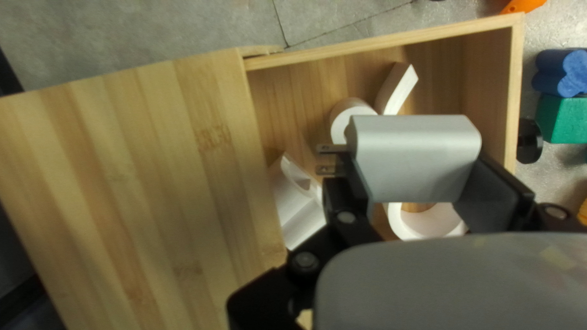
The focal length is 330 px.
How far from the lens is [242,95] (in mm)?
183

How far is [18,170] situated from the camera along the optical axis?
0.22 meters

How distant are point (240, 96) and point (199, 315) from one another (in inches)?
6.60

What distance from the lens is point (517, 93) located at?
17.6 centimetres

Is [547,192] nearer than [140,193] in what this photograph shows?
No

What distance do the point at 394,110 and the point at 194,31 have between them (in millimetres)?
228

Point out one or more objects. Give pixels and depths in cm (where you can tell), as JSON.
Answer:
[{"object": "open drawer", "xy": [392, 41], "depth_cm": 17.1}, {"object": "black knob", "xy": [529, 140], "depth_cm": 21.1}, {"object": "pale plug-in charger", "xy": [422, 144], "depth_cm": 13.4}, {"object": "white ring", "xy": [401, 223]}, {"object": "cabinet", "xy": [140, 183], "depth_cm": 21.1}, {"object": "white roll", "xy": [349, 110]}]

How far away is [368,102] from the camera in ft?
0.81

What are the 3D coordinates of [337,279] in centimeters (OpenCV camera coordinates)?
(1.1, 2.6, 7.5)

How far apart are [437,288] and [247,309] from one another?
50mm

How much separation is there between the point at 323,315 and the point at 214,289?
184 mm

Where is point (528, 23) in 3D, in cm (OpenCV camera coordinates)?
(20.9, -12.7, 29.0)

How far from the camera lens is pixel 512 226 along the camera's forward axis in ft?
0.39

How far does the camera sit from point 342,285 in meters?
0.07

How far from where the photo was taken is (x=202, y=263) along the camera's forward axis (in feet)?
0.74

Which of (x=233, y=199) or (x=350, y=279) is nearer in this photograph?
(x=350, y=279)

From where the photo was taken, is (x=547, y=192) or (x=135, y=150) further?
(x=547, y=192)

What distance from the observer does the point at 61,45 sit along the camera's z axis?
0.36m
